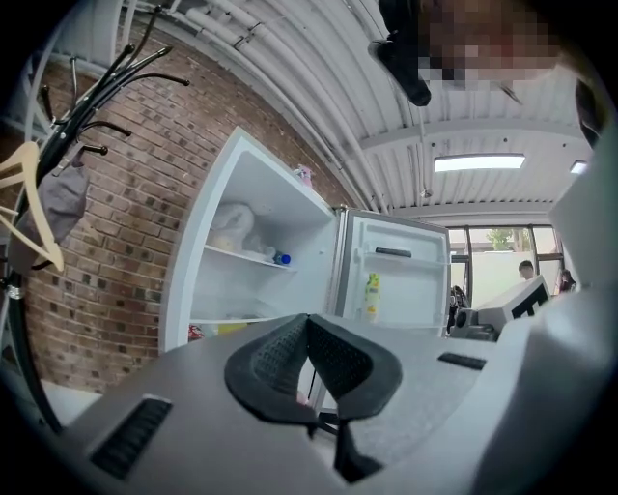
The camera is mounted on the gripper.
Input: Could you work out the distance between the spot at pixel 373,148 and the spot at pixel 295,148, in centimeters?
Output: 89.8 centimeters.
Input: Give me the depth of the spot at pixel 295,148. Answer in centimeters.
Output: 117.1 centimeters.
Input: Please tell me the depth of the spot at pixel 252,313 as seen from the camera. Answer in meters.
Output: 0.713 meters.
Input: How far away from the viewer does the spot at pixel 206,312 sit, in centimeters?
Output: 53.9 centimeters.
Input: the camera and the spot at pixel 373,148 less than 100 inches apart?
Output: Yes.
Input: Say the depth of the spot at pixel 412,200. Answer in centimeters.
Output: 243.7 centimeters.
